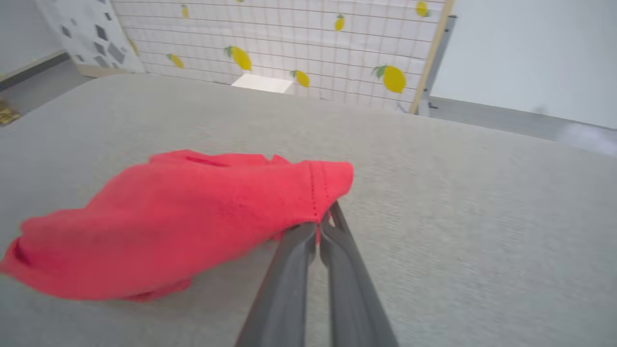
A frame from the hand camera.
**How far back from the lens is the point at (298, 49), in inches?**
Maybe 33.1 in.

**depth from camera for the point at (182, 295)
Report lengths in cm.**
The point at (182, 295) sits about 19.3 cm away.

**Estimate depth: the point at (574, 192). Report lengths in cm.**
26.4 cm from the camera.

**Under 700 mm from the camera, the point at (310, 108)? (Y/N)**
Y

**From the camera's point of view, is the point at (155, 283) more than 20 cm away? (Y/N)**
N

